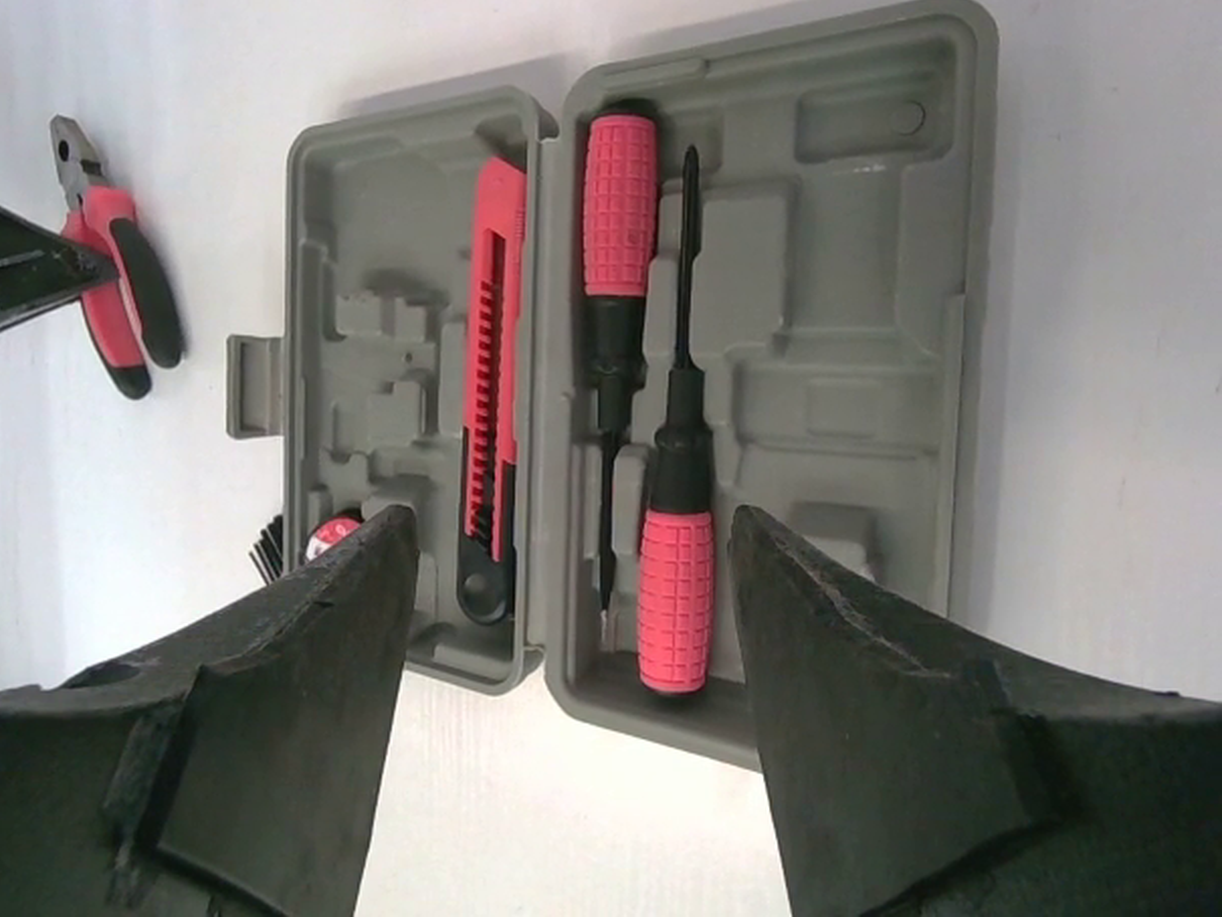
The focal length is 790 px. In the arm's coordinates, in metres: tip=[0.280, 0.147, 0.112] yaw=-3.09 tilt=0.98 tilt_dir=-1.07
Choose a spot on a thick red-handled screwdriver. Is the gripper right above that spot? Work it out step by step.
Thick red-handled screwdriver: at (677, 554)
Going straight down, the gripper lands at: (750, 474)
Offset right in the image ≈ -0.016 m
Offset up in the image ≈ -0.022 m
Image right, in the arm's axes = (cos(yaw), sin(yaw)) = (cos(-3.09), sin(-3.09)) = (-0.999, -0.052)
Image up, in the arm's axes = (-sin(yaw), cos(yaw)) = (0.052, -0.999)
Move = offset right × image right + offset up × image up = -0.016 × (-0.999, -0.052) + (-0.022) × (0.052, -0.999) = (0.015, 0.023) m
Goal = tip + move = (0.280, 0.147) + (0.015, 0.023) = (0.295, 0.170) m
Distance to move = √(0.015² + 0.023²) = 0.027 m
Lined up (within 0.02 m)? 0.027 ≥ 0.02, so no
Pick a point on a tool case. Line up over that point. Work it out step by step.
Tool case: at (843, 130)
Going straight down, the gripper lands at: (750, 474)
Offset right in the image ≈ 0.025 m
Offset up in the image ≈ 0.094 m
Image right, in the arm's axes = (cos(yaw), sin(yaw)) = (cos(-3.09), sin(-3.09)) = (-0.999, -0.052)
Image up, in the arm's axes = (-sin(yaw), cos(yaw)) = (0.052, -0.999)
Move = offset right × image right + offset up × image up = 0.025 × (-0.999, -0.052) + 0.094 × (0.052, -0.999) = (-0.020, -0.095) m
Goal = tip + move = (0.280, 0.147) + (-0.020, -0.095) = (0.260, 0.052) m
Distance to move = √((-0.020)² + (-0.095)²) = 0.097 m
Already lined up (within 0.02 m)? 0.097 ≥ 0.02, so no
